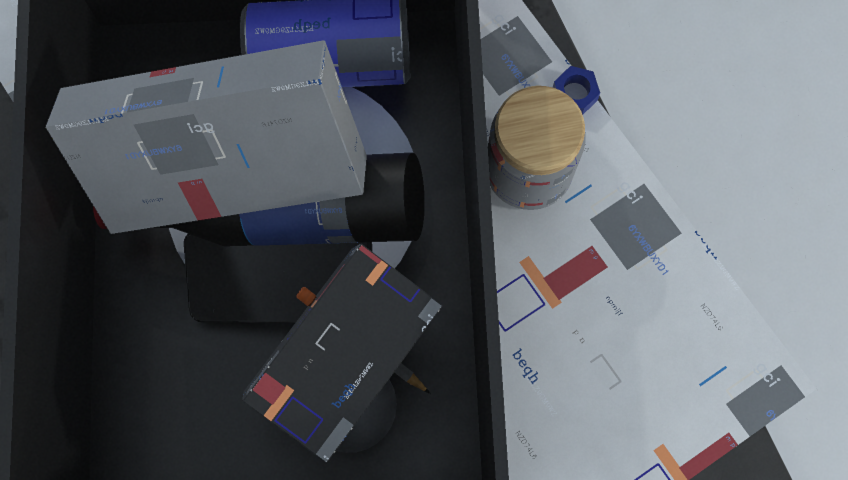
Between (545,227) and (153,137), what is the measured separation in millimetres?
320

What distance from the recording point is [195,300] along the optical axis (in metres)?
0.86

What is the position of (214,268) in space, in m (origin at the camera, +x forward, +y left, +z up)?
(0.857, 0.153, -0.021)

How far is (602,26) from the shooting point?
1.69 metres

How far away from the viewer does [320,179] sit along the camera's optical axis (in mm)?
748

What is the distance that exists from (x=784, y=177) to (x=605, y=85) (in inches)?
10.95

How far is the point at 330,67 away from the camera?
2.360 ft

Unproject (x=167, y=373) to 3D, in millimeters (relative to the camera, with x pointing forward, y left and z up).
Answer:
(873, 190, -99)

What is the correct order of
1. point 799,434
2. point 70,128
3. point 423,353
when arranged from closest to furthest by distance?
1. point 70,128
2. point 423,353
3. point 799,434

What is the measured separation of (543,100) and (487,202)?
129 mm

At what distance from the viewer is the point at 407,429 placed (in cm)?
86.2

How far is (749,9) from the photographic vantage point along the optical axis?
5.553 ft

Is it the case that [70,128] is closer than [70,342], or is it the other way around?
[70,128]

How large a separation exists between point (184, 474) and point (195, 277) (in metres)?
0.14

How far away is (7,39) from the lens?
0.94 m

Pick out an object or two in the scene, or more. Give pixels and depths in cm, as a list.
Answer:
- box (211, 138): 72.6 cm

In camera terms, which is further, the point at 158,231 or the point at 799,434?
the point at 799,434

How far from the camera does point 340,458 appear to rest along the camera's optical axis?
2.811ft
